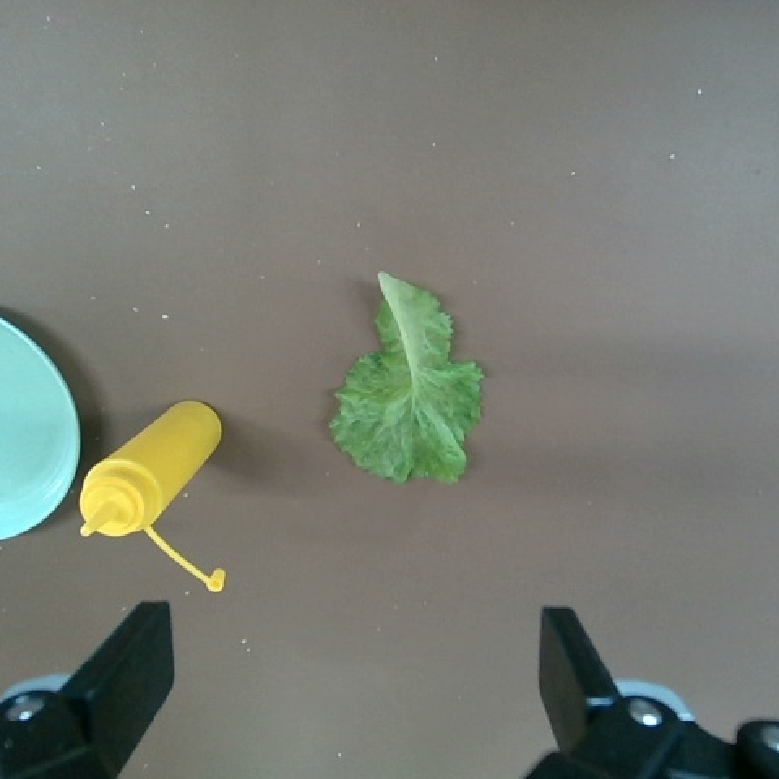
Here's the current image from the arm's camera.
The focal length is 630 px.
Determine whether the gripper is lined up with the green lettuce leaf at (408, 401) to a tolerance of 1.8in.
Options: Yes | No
Yes
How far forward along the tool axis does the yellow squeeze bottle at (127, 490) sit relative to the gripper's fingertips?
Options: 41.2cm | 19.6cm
19.6cm
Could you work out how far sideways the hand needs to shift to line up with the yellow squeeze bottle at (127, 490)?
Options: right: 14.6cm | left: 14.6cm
left: 14.6cm
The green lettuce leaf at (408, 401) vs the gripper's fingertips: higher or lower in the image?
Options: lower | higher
higher
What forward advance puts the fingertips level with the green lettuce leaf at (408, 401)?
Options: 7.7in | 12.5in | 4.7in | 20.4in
12.5in
